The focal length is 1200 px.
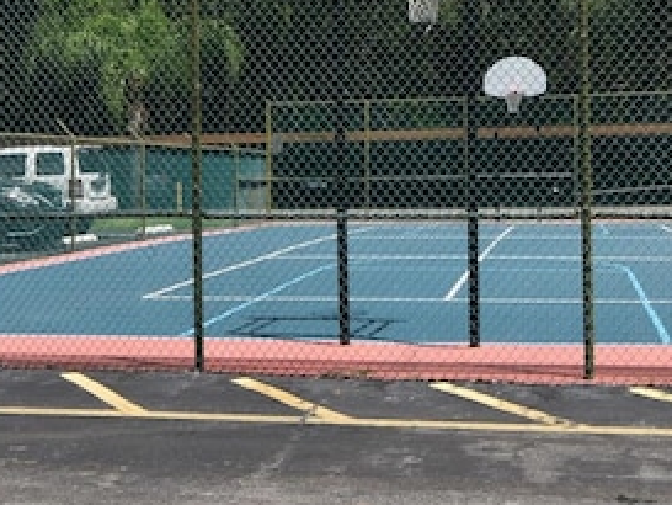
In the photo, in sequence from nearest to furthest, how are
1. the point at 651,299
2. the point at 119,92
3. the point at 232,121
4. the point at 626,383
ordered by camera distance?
the point at 626,383 → the point at 651,299 → the point at 119,92 → the point at 232,121

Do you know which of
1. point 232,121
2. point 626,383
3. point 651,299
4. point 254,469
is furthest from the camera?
point 232,121

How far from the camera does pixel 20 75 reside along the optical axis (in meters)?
22.5

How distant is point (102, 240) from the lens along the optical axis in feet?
66.0

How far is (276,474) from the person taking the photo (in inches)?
233

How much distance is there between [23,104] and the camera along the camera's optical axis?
21.9 meters

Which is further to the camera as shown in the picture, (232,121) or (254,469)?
(232,121)

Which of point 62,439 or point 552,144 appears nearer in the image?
point 62,439

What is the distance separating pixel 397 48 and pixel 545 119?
4394mm

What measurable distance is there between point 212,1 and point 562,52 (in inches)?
262

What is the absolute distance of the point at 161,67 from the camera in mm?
20998

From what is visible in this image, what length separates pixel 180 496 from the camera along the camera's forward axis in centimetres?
556

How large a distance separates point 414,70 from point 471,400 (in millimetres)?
17912

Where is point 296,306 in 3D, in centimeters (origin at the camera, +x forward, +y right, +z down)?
(1260, -41, 56)

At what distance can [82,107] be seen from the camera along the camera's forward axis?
68.7ft

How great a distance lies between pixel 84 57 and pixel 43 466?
15130mm

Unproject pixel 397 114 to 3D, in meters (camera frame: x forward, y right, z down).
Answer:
(26.27, 1.35, -3.03)

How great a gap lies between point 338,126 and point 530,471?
405cm

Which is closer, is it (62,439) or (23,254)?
(62,439)

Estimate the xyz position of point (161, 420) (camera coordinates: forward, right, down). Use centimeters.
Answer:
(709, -102, 97)

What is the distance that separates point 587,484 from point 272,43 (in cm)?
1917

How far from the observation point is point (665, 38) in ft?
70.4

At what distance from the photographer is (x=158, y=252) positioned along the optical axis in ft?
63.5
